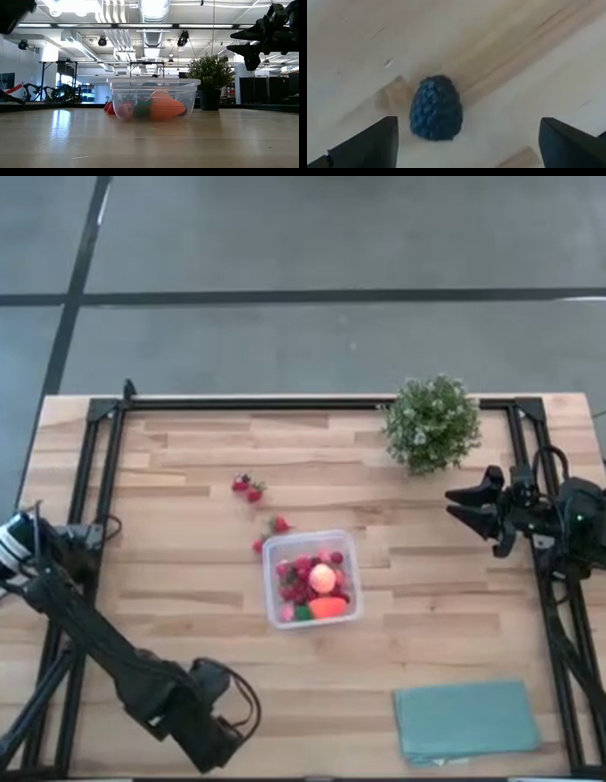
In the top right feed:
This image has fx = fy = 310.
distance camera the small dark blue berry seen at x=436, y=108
12.1 centimetres
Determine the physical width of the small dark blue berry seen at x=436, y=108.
2.2 centimetres
